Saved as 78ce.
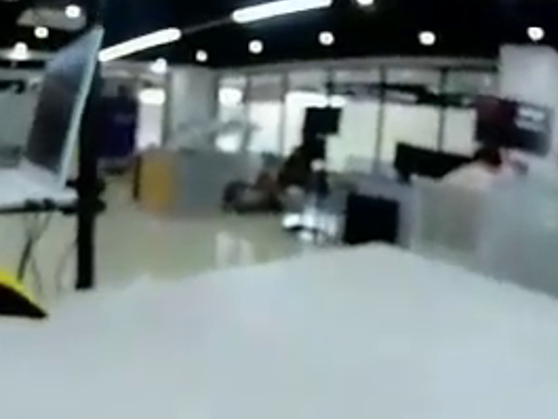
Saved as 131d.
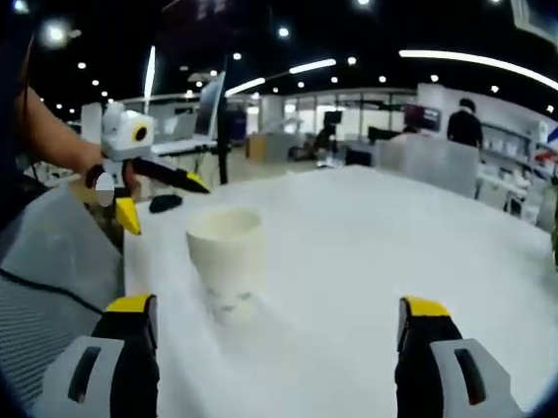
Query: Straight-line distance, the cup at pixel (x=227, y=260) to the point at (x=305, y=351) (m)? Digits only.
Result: 0.12
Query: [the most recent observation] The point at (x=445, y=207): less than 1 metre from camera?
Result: Yes.
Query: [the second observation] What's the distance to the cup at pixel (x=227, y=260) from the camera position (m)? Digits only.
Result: 0.16
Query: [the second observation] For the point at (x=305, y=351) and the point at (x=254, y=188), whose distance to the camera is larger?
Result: point at (x=254, y=188)
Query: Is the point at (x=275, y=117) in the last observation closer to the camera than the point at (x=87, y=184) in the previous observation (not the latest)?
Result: No.
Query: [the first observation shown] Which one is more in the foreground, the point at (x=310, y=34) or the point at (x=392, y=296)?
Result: point at (x=392, y=296)
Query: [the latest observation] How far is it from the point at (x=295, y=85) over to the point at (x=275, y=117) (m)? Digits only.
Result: 1.22
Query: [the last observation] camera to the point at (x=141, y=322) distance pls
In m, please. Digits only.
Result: 0.06
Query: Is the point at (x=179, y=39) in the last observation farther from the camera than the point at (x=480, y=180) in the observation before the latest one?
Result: No.
